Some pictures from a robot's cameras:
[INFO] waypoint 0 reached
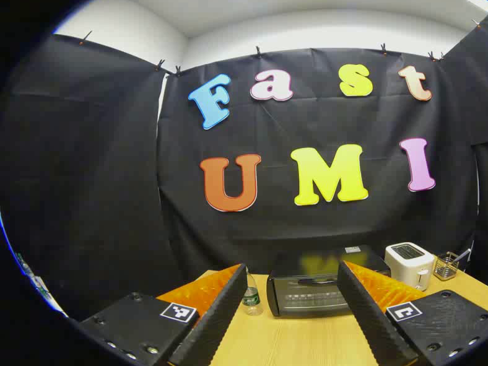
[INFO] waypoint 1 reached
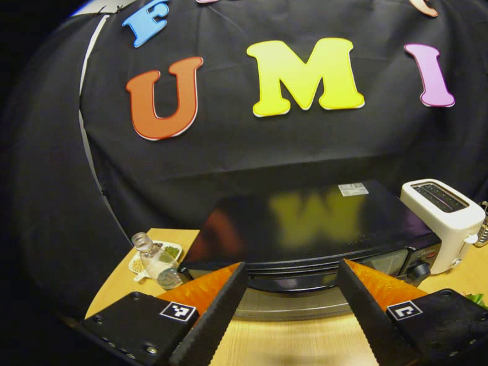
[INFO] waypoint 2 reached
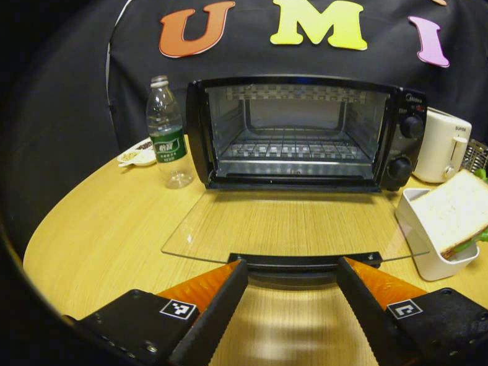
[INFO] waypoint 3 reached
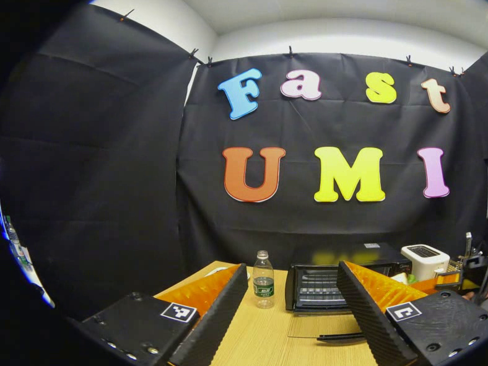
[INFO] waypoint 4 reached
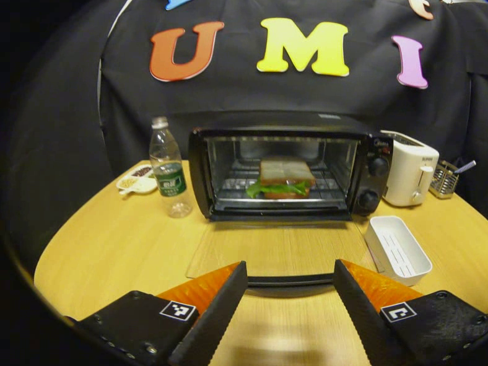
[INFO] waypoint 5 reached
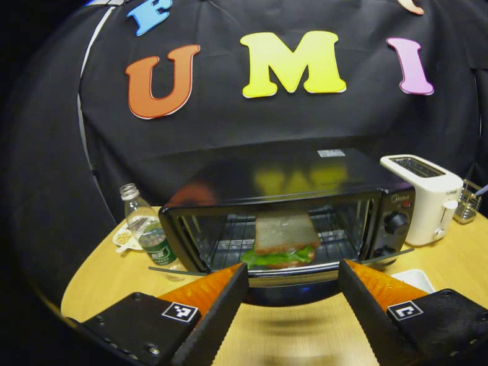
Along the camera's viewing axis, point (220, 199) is 22.1 cm out.
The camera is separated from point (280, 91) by 51.6 cm.
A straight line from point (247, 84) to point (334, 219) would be 48.3 cm long.
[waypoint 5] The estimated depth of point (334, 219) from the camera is 34.1 cm.
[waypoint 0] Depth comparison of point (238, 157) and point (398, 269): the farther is point (238, 157).
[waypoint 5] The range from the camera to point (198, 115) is 57.7 cm.
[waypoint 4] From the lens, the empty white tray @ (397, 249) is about 23.1 cm away.
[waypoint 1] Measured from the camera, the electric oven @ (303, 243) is 19.9 cm away.
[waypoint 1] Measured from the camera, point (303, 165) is 52.2 cm away.
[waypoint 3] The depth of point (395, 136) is 71.1 cm.
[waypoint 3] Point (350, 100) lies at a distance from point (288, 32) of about 91.7 cm.
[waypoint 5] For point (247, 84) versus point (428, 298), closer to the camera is point (428, 298).
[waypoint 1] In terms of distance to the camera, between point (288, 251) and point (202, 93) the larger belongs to point (202, 93).
